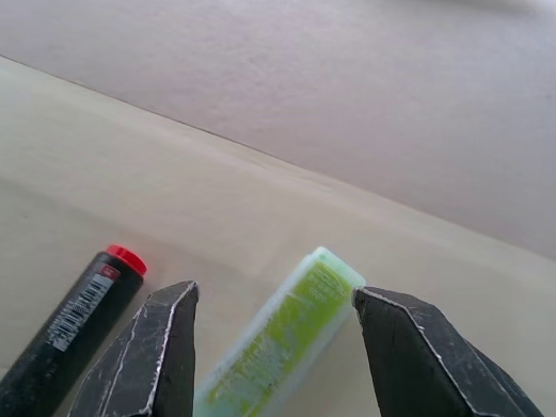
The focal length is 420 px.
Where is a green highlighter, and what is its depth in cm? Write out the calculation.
Location: (241, 397)
Endpoints: (237, 343), (297, 387)
Apparent size = √((297 - 237)² + (387 - 343)²) = 74 px
Physical size ≈ 2.4 cm
Distance from the camera = focal length × physical size / apparent size = 420 × 2.4 / 74 = 13.6 cm
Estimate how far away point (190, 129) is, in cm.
19.7
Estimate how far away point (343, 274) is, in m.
0.15
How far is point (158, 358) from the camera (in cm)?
6.4
